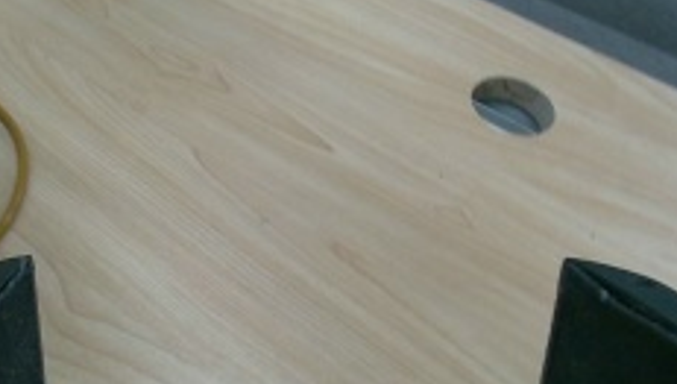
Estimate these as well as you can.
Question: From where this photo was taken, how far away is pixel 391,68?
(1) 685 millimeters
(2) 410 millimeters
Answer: 2

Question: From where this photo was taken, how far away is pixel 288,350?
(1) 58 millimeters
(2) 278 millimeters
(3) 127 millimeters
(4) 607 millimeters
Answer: 2

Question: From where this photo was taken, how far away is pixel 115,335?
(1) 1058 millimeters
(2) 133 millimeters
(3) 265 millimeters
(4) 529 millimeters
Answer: 3

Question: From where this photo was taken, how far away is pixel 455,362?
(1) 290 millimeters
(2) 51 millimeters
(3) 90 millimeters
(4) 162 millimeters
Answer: 1

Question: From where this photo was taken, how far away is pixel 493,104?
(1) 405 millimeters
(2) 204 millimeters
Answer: 1

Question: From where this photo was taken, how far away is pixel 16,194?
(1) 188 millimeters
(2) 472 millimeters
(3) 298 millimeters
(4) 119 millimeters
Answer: 3

